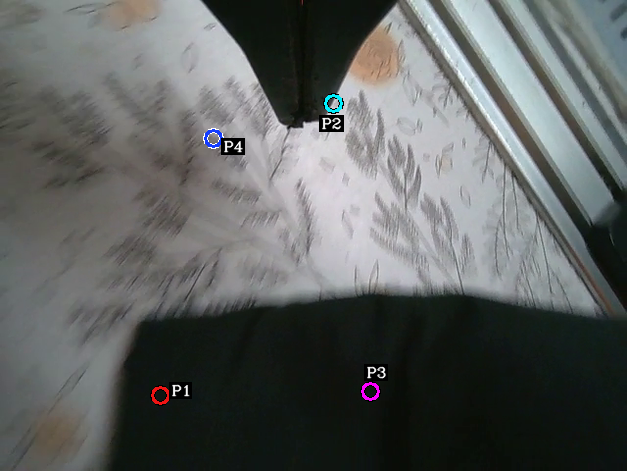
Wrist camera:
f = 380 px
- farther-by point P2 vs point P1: 3.1 centimetres
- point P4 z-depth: 13.5 centimetres
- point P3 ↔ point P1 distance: 7.0 centimetres
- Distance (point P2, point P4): 5.0 centimetres
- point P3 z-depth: 13.4 centimetres
